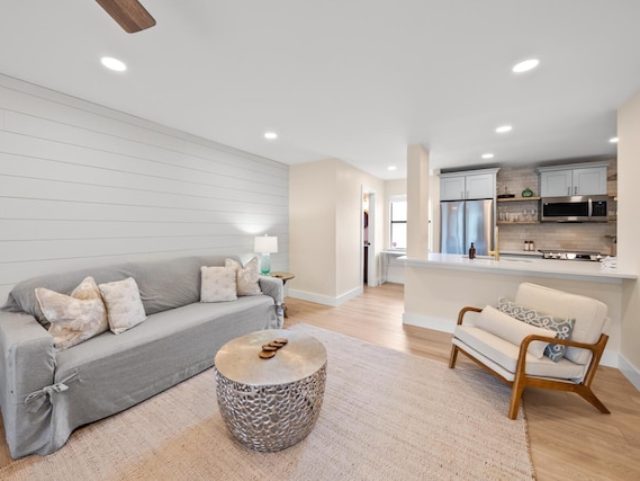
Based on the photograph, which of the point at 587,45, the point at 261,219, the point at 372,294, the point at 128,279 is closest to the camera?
the point at 587,45

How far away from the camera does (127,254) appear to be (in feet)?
9.47

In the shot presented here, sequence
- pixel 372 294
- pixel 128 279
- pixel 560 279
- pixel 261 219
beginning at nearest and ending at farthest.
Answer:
1. pixel 128 279
2. pixel 560 279
3. pixel 261 219
4. pixel 372 294

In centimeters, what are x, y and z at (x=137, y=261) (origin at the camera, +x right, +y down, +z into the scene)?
(-203, 24, 290)

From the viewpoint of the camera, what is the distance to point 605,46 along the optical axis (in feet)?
6.14

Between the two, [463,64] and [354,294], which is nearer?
[463,64]

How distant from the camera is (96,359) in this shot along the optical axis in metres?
1.80

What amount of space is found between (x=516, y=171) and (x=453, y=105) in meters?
3.65

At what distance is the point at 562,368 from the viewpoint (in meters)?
2.02

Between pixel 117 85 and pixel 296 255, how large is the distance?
3.53 meters

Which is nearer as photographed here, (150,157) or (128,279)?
(128,279)

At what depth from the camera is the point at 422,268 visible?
150 inches

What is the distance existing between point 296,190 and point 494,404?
13.5ft

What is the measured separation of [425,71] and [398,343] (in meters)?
2.79

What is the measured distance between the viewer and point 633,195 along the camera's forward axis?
2511 mm

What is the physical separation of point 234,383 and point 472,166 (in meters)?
5.48

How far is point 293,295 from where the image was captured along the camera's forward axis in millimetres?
5178

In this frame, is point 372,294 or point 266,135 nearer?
point 266,135

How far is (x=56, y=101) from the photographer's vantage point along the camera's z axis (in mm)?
2351

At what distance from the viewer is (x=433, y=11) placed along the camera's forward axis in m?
1.56

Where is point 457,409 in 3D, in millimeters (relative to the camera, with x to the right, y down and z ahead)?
(1039, 1284, 2082)

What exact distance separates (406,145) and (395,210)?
2973 mm

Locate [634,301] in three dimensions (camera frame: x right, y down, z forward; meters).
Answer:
(2.83, 0.55, 2.52)
